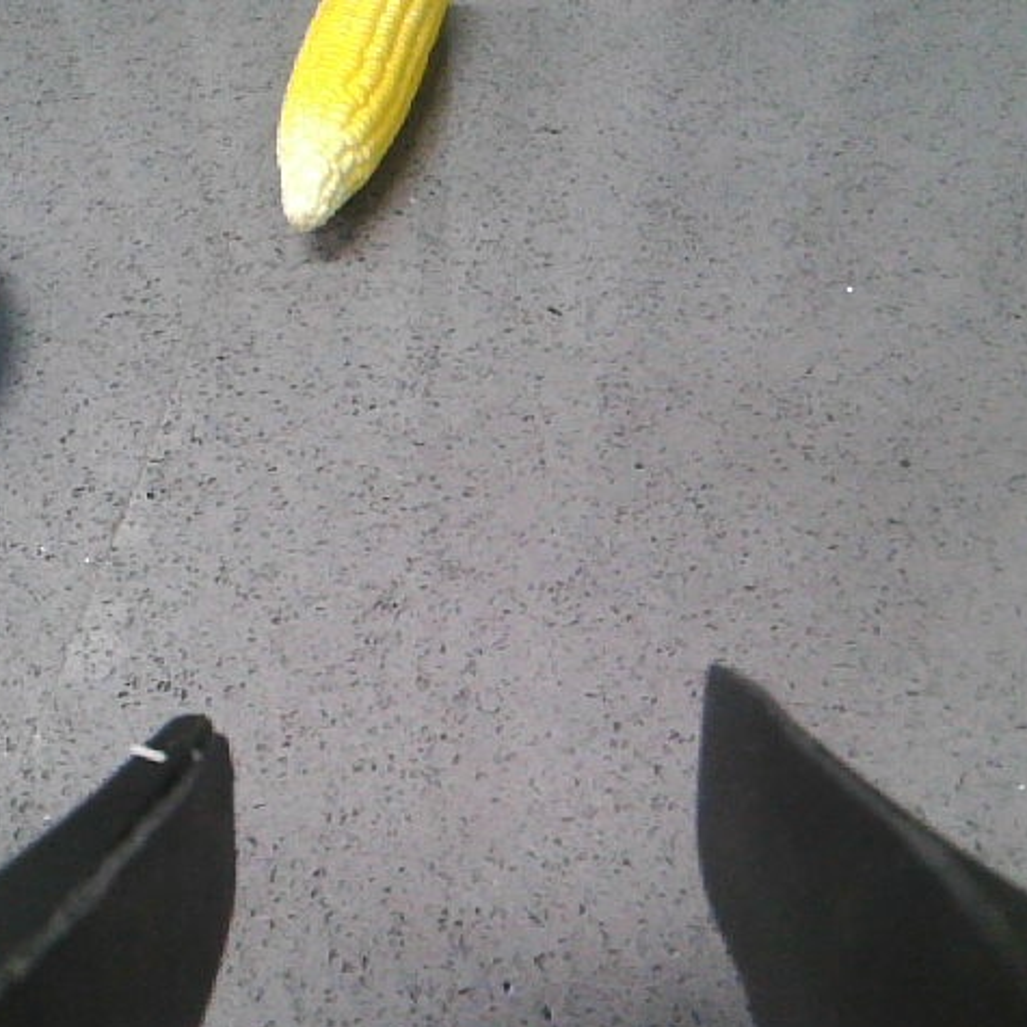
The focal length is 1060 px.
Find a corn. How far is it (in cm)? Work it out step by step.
Pixel: (364, 52)
Endpoints: (291, 84), (398, 124)
Span in the image = sqrt((398 - 291)^2 + (124 - 84)^2) = 114 px
Actual span ≈ 4.2 cm
Distance from the camera = focal length * actual span / span in the image = 1060 * 4.2 / 114 = 39.1 cm
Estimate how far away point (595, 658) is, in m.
0.290
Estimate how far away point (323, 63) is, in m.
0.398
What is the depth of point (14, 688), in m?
0.285
